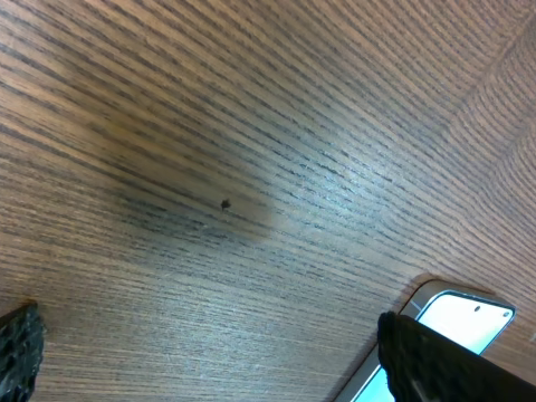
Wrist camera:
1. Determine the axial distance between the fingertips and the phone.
Approximately 5.2 centimeters
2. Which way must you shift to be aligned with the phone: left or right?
Right
